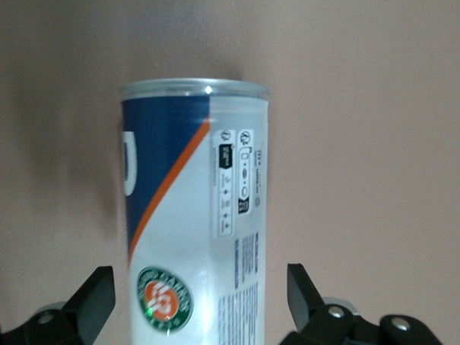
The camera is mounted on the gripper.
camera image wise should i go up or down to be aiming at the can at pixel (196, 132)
up
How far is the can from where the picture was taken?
~0.126m
